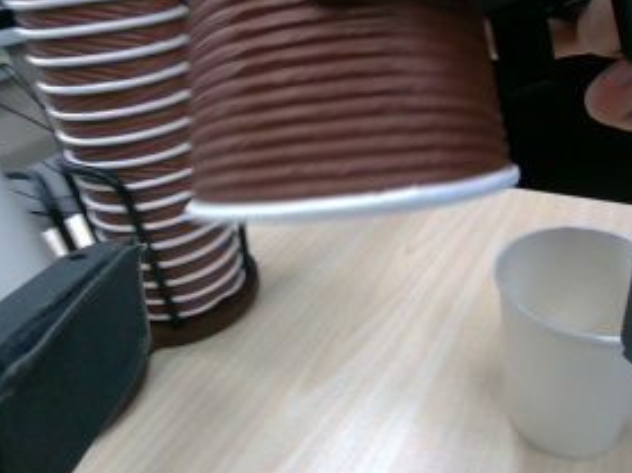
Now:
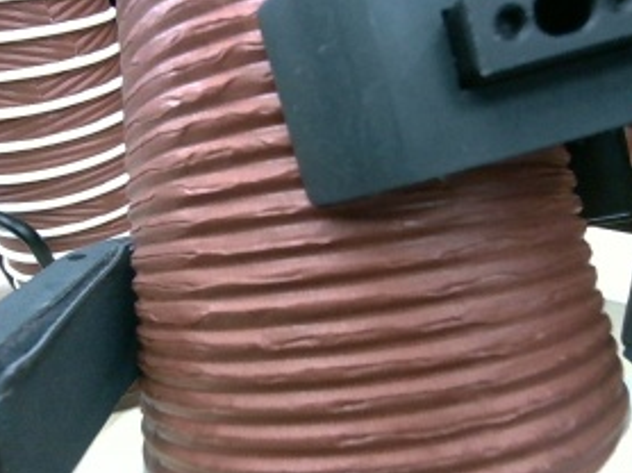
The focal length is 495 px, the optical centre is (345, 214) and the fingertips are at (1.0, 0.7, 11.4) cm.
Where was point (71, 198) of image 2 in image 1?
[151, 158]
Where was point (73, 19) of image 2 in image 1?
[157, 12]
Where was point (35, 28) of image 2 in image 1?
[130, 19]
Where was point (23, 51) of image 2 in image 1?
[121, 37]
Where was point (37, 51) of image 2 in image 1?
[131, 37]
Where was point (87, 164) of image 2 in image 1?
[163, 130]
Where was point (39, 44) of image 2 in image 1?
[133, 32]
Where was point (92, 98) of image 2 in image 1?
[169, 76]
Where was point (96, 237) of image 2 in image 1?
[168, 192]
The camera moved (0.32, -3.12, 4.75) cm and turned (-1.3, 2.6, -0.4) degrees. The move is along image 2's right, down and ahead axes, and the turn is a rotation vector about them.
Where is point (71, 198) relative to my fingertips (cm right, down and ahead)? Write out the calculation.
In image 1: (151, 158)
Lens distortion: small
Corrected for the turn = (151, 158) rotated by (1.3, -2.6, 0.4) degrees = (124, 144)
Shift in y = 144 − 198 = -54 px
Pixels from centre = 144 − 214 = -70 px
Depth = (focal length × move down − pixels from centre × move ahead) ÷ shift = (495 × (-3.12) − (-70) × 4.75) ÷ (-54) = (-1544.4 − (-332.5)) ÷ (-54) = -1211.9 ÷ (-54) = 22.4 cm
Right of the camera = (x − centre x) × depth ÷ focal length = (71 − 345) × 22.4 ÷ 495 = -12.4 cm
Down from the camera = (y − centre y) × depth ÷ focal length = (198 − 214) × 22.4 ÷ 495 = -0.7 cm
From the fingertips = (right, down, depth) − fingertips = (-12.4, -0.7, 22.4) − (1.0, 0.7, 11.4) = (-13.4, -1.4, 11.0) cm
Between the fingers? no
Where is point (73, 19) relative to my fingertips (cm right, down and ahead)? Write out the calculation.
In image 1: (157, 12)
Lens distortion: small
Corrected for the turn = (157, 12) rotated by (1.3, -2.6, 0.4) degrees = (130, -7)
Shift in x = 130 − 73 = 57 px
Pixels from centre = 130 − 345 = -215 px
Depth = (focal length × move right − pixels from centre × move ahead) ÷ shift = (495 × 0.32 − (-215) × 4.75) ÷ 57 = (158.4 − (-1021.25)) ÷ 57 = 1179.65 ÷ 57 = 20.7 cm
Right of the camera = (x − centre x) × depth ÷ focal length = (73 − 345) × 20.7 ÷ 495 = -11.4 cm
Down from the camera = (y − centre y) × depth ÷ focal length = (19 − 214) × 20.7 ÷ 495 = -8.2 cm
From the fingertips = (right, down, depth) − fingertips = (-11.4, -8.2, 20.7) − (1.0, 0.7, 11.4) = (-12.4, -8.9, 9.3) cm
Between the fingers? no
